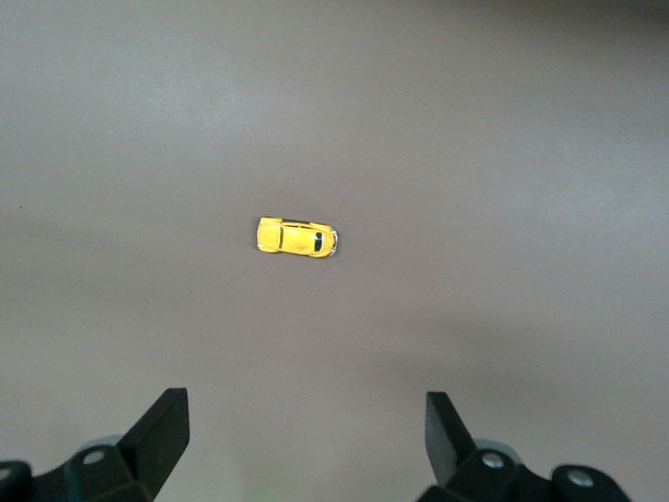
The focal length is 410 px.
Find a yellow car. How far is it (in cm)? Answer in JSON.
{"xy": [279, 235], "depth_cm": 54.3}
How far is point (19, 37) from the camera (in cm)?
54.7
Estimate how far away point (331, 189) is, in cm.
56.6
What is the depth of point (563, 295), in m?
0.577
